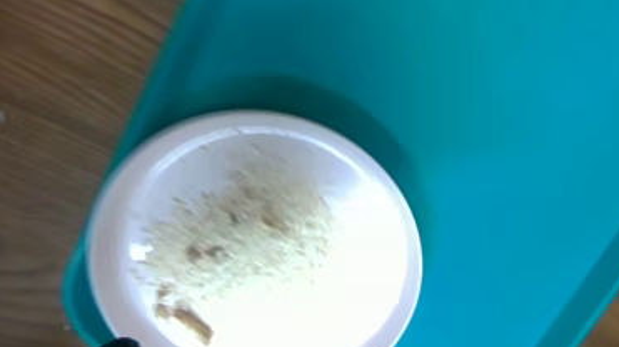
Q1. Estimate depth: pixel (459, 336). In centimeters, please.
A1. 34.7 cm

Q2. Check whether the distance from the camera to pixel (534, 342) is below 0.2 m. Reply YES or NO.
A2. NO

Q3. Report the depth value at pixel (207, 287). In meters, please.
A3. 0.334 m

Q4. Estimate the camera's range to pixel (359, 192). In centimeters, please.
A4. 30.6 cm

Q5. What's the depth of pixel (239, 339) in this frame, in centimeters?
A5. 34.3 cm

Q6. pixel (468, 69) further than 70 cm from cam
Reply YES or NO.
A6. NO

